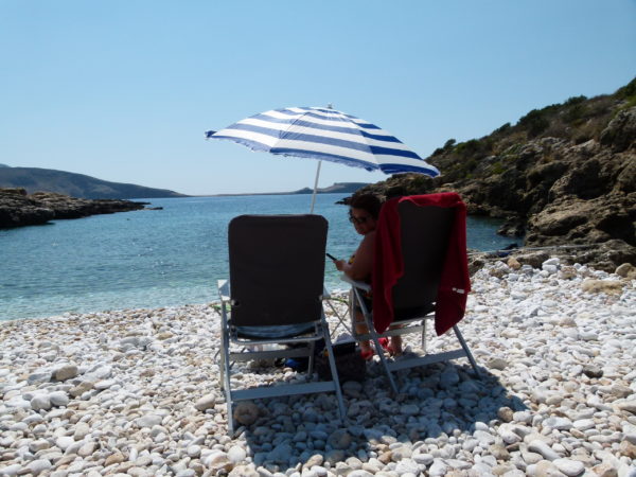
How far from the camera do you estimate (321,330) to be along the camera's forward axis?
361cm

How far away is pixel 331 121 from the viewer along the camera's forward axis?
4352mm

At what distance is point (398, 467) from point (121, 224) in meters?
52.7

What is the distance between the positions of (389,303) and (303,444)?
47.4 inches

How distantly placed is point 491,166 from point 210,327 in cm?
3639

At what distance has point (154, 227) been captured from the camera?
145 feet

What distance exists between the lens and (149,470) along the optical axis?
2592 mm

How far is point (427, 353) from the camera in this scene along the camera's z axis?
448cm

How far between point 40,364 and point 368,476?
3.82 meters

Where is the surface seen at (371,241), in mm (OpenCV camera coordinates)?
(429, 21, 3787)

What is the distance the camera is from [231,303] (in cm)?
337

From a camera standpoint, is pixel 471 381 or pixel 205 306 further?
pixel 205 306

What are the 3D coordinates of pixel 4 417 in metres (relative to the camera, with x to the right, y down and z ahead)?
(-2.16, 1.23, 3.26)

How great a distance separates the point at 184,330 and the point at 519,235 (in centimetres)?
2072

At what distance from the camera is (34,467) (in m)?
2.64

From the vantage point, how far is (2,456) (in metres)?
2.79

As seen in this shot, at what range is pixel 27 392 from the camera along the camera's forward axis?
3654mm

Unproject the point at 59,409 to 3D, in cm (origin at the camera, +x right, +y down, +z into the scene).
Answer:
(-187, 124, 342)

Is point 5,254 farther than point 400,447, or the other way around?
point 5,254

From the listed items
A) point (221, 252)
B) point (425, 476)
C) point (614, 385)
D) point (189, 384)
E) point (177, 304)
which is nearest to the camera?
point (425, 476)

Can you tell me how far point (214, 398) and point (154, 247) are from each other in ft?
73.2

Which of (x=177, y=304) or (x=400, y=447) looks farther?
(x=177, y=304)

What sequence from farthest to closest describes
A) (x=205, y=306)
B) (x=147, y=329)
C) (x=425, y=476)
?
1. (x=205, y=306)
2. (x=147, y=329)
3. (x=425, y=476)
